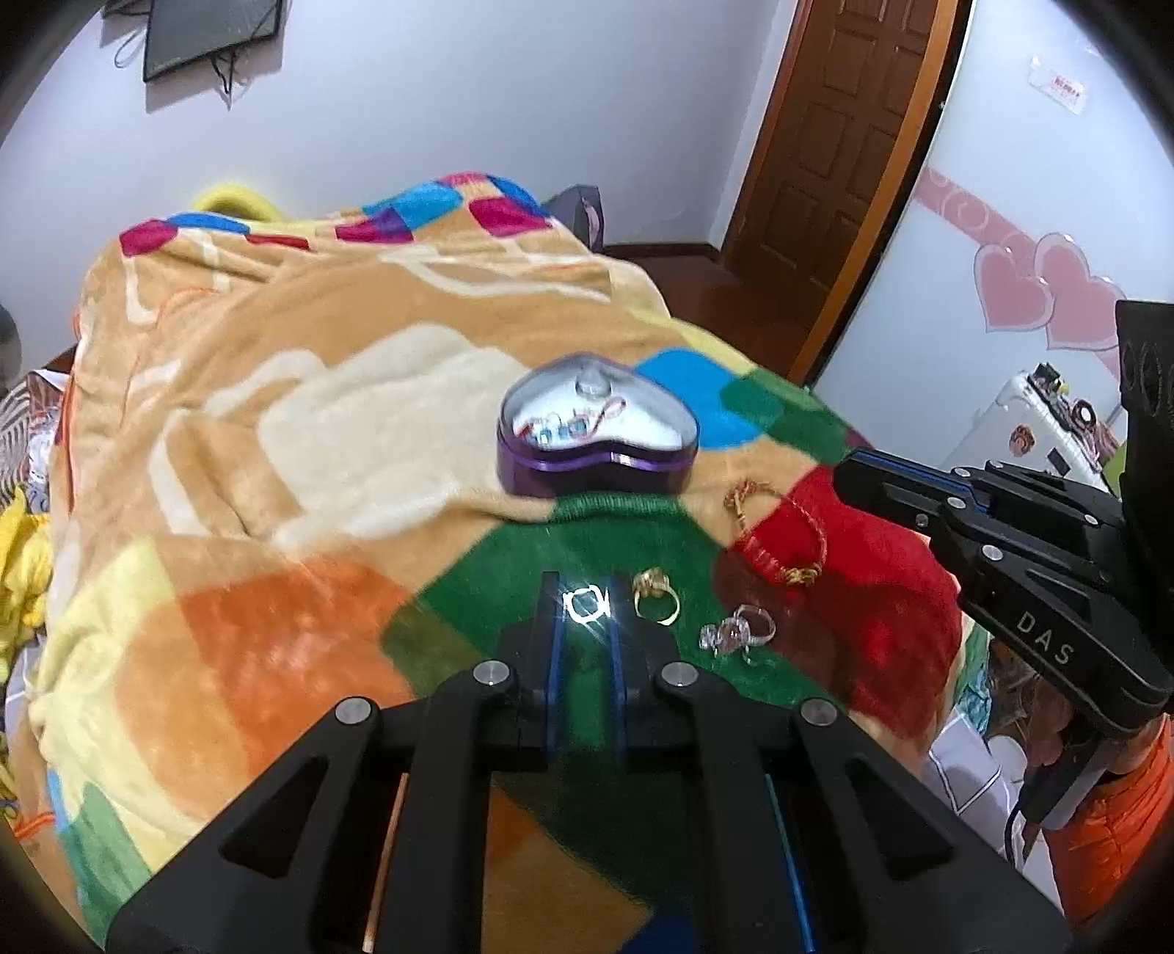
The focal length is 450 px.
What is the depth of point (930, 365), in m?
0.86
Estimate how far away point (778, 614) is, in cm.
18.9
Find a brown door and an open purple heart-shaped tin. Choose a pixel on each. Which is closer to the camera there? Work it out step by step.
Brown door: pixel (843, 147), depth ≈ 121.6 cm
Open purple heart-shaped tin: pixel (529, 464), depth ≈ 20.4 cm
Depths: 20.4 < 121.6
Closer: open purple heart-shaped tin
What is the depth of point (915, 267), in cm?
80.1
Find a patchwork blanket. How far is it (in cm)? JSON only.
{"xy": [293, 455], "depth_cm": 21.1}
